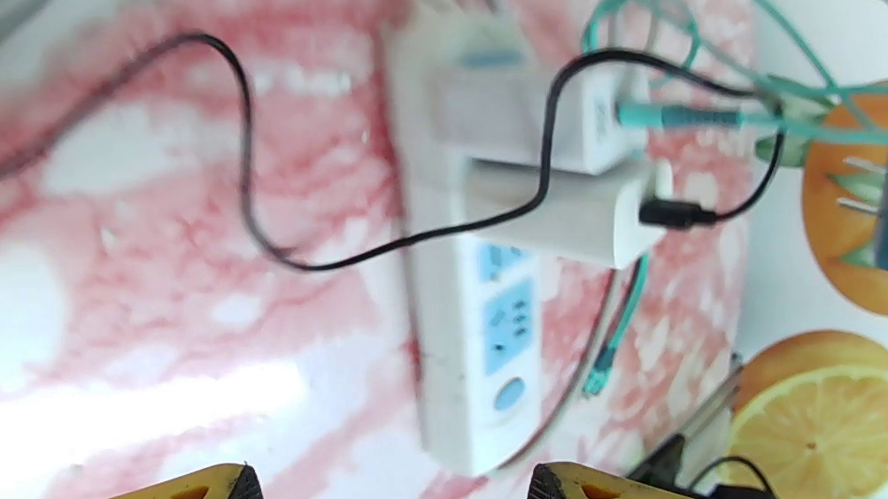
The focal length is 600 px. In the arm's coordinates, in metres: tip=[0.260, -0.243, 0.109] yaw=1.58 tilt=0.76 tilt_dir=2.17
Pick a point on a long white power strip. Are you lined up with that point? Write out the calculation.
Long white power strip: at (476, 289)
Spot straight below the gripper: (150, 322)
Offset right in the picture ≈ 0.113 m
Offset up in the picture ≈ 0.001 m
Picture right, in the arm's axes = (cos(yaw), sin(yaw)) = (cos(1.58), sin(1.58)) = (-0.009, 1.000)
Picture up, in the arm's axes = (-sin(yaw), cos(yaw)) = (-1.000, -0.009)
Move = offset right · picture right + offset up · picture up = 0.113 · (-0.009, 1.000) + 0.001 · (-1.000, -0.009) = (-0.002, 0.113) m
Target = tip + move = (0.260, -0.243) + (-0.002, 0.113) = (0.258, -0.130) m
Distance to move = √((-0.002)² + 0.113²) = 0.113 m
Lined up (within 0.02 m)? 0.113 ≥ 0.02, so no
